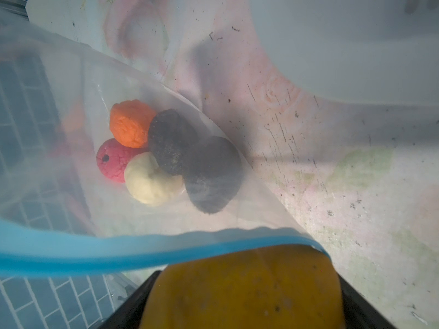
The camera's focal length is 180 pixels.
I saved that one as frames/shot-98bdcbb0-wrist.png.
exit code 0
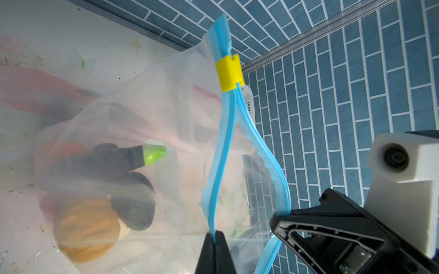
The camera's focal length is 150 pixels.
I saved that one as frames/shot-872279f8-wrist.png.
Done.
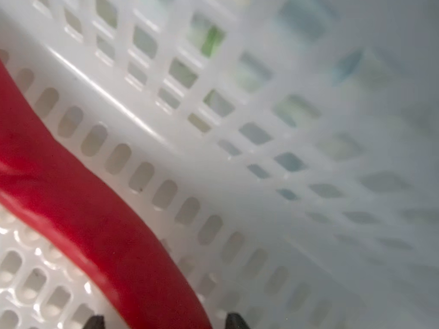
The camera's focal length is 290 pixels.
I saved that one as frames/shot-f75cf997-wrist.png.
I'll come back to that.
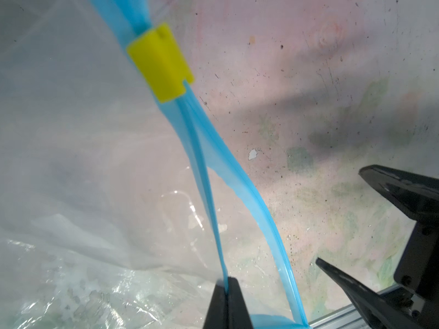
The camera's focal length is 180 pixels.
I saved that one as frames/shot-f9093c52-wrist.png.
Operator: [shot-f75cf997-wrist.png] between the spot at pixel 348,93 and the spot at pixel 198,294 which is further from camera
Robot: The spot at pixel 198,294
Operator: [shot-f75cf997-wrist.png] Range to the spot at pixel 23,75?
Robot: 3.3 inches
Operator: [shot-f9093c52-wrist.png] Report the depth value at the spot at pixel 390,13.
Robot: 8.3 inches
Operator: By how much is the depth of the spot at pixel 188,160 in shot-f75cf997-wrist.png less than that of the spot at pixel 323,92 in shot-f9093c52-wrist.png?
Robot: 4.8 inches
